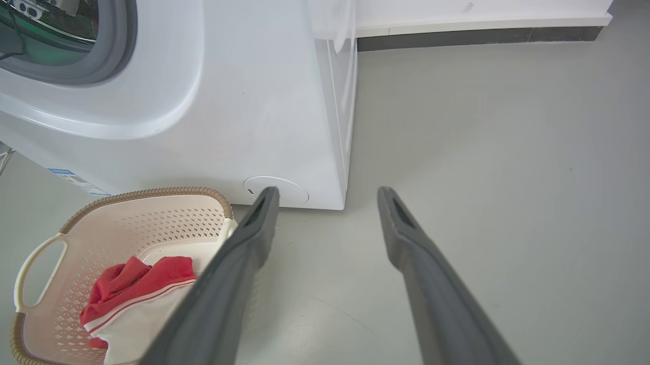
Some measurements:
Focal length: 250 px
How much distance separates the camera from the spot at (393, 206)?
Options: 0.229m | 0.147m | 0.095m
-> 0.095m
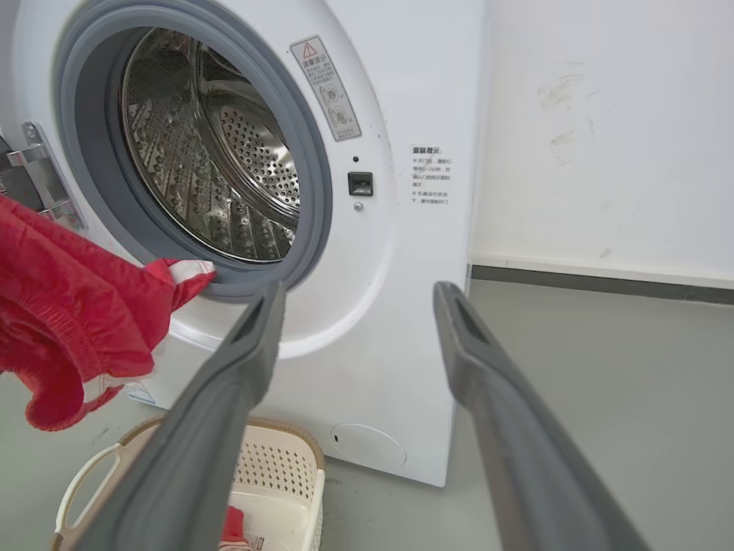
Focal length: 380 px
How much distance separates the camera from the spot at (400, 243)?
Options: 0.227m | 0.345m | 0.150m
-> 0.345m
